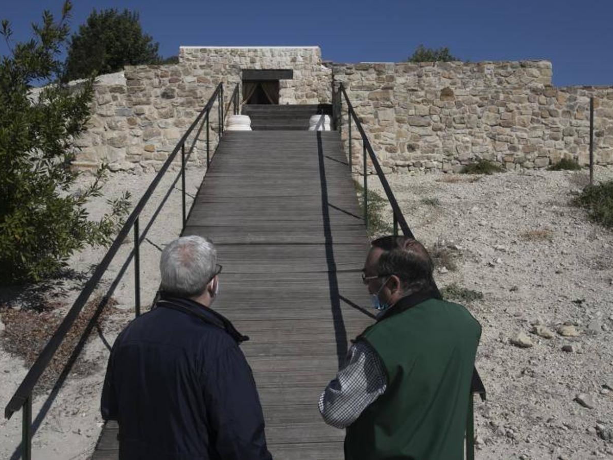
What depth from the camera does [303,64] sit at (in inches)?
598

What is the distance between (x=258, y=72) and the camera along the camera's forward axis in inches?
572

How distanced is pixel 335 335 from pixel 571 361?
88.3 inches

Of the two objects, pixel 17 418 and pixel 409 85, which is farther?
pixel 409 85

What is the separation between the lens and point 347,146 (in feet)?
35.0

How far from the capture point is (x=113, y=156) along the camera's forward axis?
35.3 feet

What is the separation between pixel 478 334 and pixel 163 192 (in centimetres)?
819

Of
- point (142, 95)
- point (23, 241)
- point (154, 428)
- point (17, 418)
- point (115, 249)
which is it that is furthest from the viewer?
point (142, 95)

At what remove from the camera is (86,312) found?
236 inches

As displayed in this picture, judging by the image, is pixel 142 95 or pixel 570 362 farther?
pixel 142 95

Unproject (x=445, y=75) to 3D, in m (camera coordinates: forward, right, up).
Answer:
(10.89, 2.45, 2.72)

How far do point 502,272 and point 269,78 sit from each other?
910 cm

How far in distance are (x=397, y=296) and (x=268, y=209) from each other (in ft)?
13.8

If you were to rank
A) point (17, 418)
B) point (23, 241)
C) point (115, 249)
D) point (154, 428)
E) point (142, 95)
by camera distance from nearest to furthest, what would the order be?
point (154, 428) < point (115, 249) < point (17, 418) < point (23, 241) < point (142, 95)

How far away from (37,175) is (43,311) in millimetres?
1328

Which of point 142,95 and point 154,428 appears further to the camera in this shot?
point 142,95

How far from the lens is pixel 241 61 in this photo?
48.9 feet

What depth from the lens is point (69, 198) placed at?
6.09 meters

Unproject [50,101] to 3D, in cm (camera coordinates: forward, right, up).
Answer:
(631, -261, 131)

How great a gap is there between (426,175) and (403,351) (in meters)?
9.44

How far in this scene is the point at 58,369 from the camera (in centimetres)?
512

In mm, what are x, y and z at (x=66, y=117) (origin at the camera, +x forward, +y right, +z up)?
(6379, -2480, 1163)

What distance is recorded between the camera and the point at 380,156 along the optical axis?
1091 centimetres
